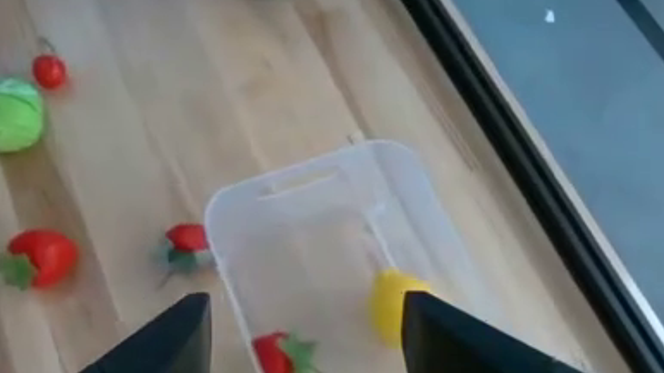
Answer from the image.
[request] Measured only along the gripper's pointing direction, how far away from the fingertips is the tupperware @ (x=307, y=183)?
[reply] ~0.314 metres
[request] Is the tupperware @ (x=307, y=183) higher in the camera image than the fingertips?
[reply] yes
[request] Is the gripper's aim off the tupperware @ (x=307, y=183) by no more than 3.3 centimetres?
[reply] no
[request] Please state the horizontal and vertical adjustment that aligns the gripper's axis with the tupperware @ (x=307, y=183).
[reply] right by 0.025 metres; down by 0.067 metres
